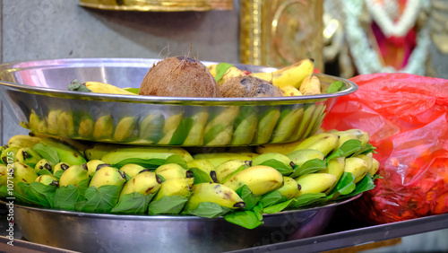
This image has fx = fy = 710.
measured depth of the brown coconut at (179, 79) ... 1031 millimeters
